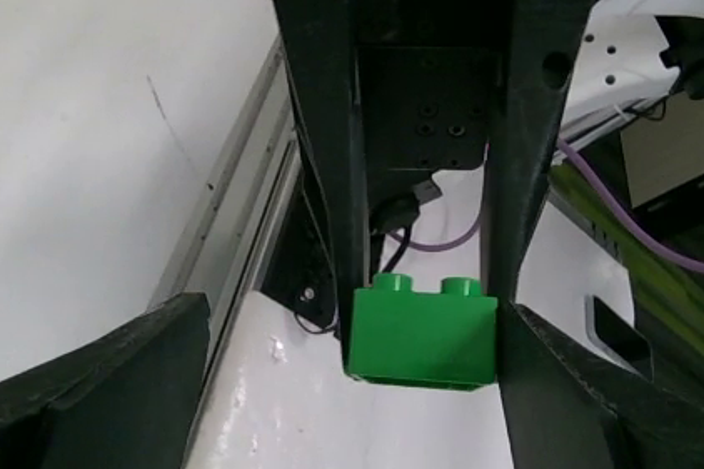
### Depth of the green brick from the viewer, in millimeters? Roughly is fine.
approximately 147 mm

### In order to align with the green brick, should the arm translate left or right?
right

